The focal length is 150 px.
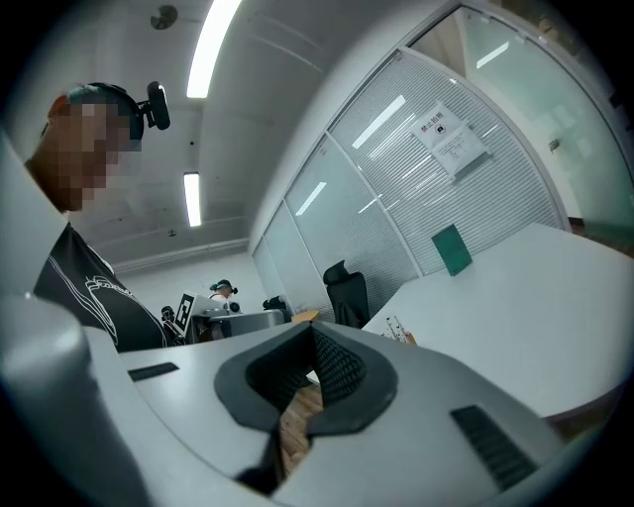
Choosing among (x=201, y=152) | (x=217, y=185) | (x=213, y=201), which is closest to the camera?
(x=201, y=152)

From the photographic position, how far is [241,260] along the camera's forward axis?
378.2 cm

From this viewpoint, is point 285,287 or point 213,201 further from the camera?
point 213,201

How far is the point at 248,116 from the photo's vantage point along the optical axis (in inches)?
70.46

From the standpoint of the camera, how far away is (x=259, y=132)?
212.6 cm

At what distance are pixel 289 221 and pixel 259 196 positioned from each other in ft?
3.914

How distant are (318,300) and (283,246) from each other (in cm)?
106.0

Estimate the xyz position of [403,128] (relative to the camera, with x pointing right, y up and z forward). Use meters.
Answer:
(0.681, 0.925, 0.846)

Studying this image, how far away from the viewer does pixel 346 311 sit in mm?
1169

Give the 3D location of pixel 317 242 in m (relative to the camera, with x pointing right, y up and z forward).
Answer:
(0.040, 0.093, 1.846)

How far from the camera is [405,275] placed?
1.112m

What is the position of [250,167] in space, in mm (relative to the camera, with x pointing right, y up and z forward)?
(-1320, 1686, 2713)

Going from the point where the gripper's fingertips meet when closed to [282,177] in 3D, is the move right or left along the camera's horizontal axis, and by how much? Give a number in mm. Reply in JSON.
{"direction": "left", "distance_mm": 475}

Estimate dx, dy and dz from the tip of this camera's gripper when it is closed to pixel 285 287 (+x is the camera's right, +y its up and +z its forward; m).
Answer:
(-0.529, -0.665, 2.627)

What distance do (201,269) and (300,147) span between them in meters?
3.582

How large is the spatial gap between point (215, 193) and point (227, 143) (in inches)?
48.41

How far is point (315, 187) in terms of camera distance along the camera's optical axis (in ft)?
5.516

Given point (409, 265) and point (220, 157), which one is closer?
point (409, 265)

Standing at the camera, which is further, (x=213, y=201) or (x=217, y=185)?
(x=213, y=201)

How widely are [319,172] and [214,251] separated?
3490mm

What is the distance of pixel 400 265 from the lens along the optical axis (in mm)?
1134

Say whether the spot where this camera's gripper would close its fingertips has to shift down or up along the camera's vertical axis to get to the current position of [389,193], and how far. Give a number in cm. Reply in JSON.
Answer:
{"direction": "up", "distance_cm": 50.2}

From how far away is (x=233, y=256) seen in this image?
12.259 feet

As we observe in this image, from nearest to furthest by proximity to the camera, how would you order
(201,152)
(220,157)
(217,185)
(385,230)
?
(385,230) → (201,152) → (220,157) → (217,185)

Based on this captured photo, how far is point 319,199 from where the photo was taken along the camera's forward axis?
167.8cm

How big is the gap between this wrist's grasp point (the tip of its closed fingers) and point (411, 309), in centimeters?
77.6

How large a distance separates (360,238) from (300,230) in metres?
0.931
